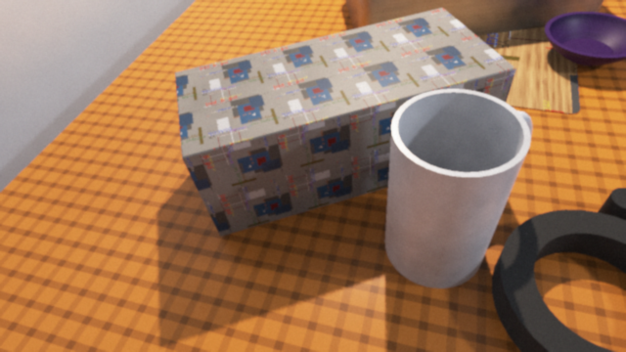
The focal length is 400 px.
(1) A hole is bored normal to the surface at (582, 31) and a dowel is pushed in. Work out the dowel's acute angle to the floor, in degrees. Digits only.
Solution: 49
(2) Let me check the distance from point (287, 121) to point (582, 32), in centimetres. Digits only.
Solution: 37.8
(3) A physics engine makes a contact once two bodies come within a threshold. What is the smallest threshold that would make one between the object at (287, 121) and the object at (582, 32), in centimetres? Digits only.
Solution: 12.8
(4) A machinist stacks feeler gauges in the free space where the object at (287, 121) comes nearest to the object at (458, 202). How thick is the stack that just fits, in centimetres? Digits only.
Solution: 2.6
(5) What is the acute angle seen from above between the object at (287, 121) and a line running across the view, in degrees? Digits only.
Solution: 16
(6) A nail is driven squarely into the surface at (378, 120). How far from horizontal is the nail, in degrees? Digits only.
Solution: 0
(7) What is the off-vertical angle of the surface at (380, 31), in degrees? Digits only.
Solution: 90
